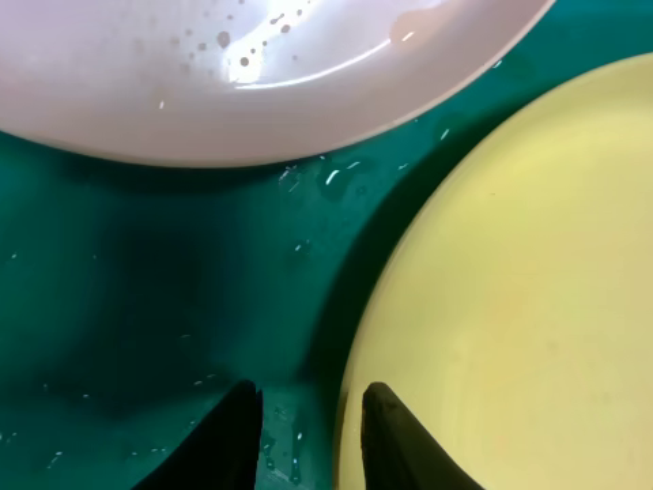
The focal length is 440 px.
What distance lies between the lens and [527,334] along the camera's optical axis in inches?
4.84

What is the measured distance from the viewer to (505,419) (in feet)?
0.405

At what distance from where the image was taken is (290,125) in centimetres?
10.0

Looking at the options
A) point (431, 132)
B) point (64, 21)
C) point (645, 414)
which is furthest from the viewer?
point (645, 414)

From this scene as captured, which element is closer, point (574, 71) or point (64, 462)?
point (64, 462)

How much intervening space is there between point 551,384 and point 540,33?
97mm

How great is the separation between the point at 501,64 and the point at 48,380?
0.450 feet

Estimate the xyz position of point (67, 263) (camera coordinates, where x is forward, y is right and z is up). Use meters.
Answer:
(0.098, -0.059, -0.004)

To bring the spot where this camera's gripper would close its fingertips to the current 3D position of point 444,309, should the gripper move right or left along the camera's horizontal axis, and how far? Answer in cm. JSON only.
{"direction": "right", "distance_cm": 3.5}

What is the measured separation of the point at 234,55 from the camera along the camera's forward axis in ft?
0.332

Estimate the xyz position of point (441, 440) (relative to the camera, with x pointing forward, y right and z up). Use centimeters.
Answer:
(11.9, 3.1, -5.2)

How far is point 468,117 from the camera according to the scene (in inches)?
4.55

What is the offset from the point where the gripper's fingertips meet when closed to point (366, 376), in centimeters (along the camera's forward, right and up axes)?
(1.9, 1.4, 0.0)

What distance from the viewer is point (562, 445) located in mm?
129

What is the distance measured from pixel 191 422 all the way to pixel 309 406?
30 mm

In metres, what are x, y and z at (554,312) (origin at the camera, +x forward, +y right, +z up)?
(0.125, 0.063, -0.019)

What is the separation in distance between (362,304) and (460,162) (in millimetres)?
44

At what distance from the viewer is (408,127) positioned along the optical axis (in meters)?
0.114

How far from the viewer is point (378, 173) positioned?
4.41 inches

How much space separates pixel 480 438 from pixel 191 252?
0.092 metres

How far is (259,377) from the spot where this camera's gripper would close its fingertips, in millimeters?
20

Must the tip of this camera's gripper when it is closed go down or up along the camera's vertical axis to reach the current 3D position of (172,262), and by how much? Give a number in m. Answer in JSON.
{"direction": "up", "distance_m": 0.030}

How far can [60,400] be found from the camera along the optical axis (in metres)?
0.100

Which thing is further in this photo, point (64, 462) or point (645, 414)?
point (645, 414)

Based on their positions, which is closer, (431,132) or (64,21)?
(64,21)

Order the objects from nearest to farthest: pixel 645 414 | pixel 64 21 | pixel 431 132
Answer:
pixel 64 21 → pixel 431 132 → pixel 645 414

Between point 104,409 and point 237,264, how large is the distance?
4.6 centimetres
